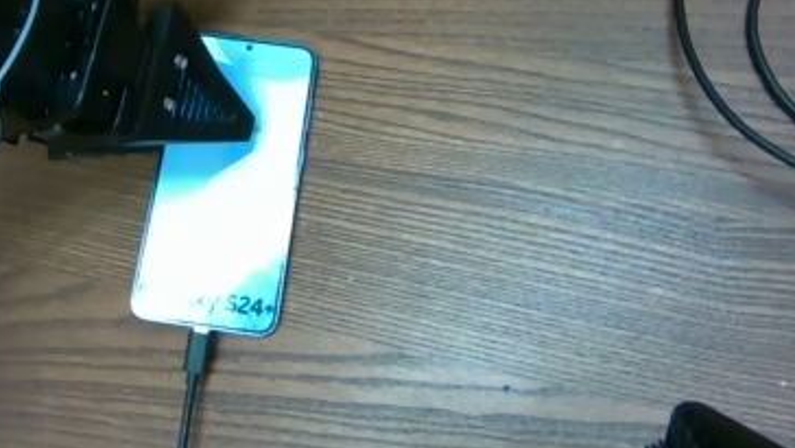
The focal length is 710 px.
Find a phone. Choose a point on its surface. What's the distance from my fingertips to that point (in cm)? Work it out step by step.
Where the fingertips would meet: at (319, 437), depth: about 9.5 cm
Phone: at (219, 232), depth: about 37.2 cm
Forward = object depth - fingertip depth = 37.2 - 9.5 = 27.7 cm
Right of the fingertips: about -5.3 cm
Down from the fingertips: about -0.5 cm
Straight-line distance = sqrt(forward^2 + right^2 + down^2) = sqrt(27.7^2 + (-5.3)^2 + (-0.5)^2) = 28.2 cm
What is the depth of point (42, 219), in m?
0.416
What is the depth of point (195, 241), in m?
0.372
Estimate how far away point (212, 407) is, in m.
0.360
